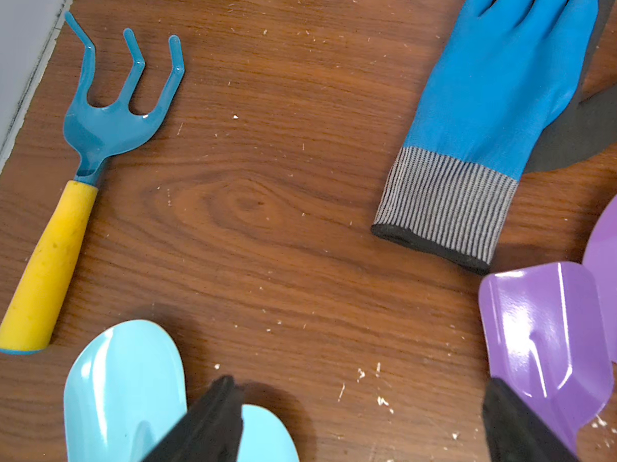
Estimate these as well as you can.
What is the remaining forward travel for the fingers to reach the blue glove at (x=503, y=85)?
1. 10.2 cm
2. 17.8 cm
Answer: 2.
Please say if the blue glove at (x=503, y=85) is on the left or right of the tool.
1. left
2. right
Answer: 2.
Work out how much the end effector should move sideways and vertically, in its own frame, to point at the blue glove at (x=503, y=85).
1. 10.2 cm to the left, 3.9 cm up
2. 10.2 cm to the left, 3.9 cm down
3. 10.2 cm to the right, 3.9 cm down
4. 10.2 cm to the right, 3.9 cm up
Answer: 4.
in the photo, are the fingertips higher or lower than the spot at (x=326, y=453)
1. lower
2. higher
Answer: 2.
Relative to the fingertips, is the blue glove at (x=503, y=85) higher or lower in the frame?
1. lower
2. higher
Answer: 2.
